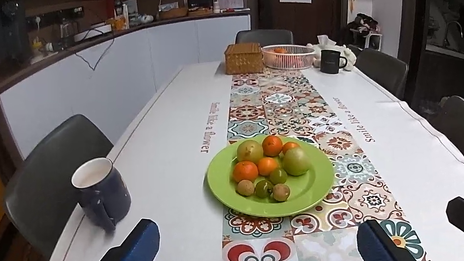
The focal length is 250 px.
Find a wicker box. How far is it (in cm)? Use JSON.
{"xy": [244, 58], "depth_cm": 96.3}
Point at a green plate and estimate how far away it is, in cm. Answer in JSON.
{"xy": [308, 188], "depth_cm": 39.8}
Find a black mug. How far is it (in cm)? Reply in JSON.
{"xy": [104, 197], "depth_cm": 31.4}
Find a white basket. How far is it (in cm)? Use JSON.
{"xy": [297, 57], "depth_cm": 99.1}
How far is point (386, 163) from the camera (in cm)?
45.8
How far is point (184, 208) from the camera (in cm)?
37.9
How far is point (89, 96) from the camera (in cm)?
104.2
